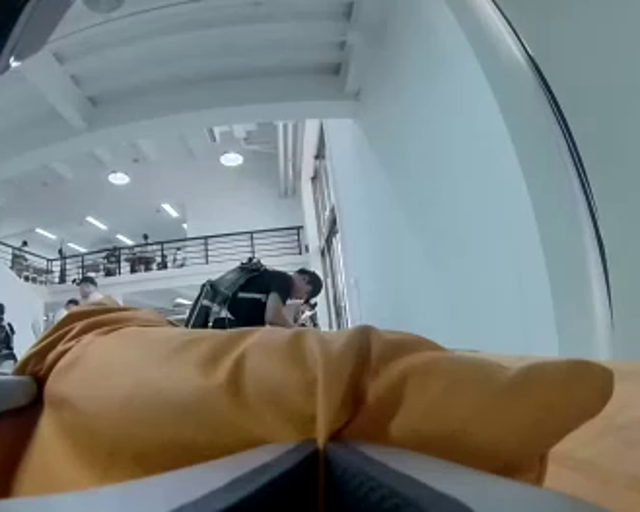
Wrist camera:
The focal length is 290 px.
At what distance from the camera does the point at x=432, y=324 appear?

1235 mm

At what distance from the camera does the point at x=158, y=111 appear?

1825 mm

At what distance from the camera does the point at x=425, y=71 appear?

1100 mm

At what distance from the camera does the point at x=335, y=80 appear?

2014 mm

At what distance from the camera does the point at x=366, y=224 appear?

2178 mm

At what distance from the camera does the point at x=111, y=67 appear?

1563 mm

